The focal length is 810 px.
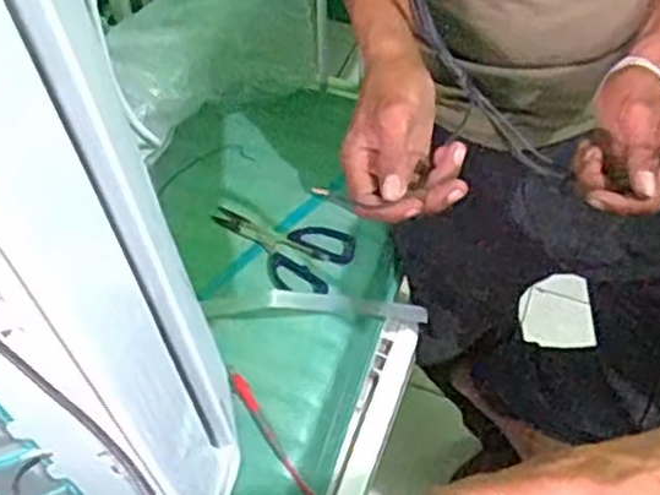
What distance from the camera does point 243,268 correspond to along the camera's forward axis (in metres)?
0.928

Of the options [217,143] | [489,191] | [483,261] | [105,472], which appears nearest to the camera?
[105,472]

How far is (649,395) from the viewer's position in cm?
89.7

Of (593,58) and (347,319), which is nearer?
(593,58)

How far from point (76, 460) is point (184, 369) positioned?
109mm

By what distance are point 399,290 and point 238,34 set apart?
0.382 meters

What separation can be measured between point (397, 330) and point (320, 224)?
0.213 m

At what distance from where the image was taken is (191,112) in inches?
39.10

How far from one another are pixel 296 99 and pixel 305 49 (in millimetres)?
66

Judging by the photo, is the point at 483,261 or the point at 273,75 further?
the point at 273,75

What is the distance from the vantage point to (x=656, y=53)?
0.639 metres

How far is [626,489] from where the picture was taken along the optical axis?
30.6 centimetres

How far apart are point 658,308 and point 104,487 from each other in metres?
0.558

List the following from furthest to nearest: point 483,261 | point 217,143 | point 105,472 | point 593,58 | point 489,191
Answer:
1. point 217,143
2. point 483,261
3. point 489,191
4. point 593,58
5. point 105,472

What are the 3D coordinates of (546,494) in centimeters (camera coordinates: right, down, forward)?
(8.2, 9.3, 31.3)

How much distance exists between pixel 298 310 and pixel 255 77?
1.123 ft

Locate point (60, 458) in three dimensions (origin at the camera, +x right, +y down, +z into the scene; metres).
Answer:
(-0.184, 0.144, 0.547)

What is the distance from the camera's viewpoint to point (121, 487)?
59.9 cm

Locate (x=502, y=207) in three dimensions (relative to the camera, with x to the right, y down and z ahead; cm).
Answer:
(17.5, -4.0, 83.9)

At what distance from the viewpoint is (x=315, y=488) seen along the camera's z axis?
0.849 m

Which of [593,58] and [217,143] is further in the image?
[217,143]

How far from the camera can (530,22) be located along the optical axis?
2.334 feet

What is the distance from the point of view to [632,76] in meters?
0.626
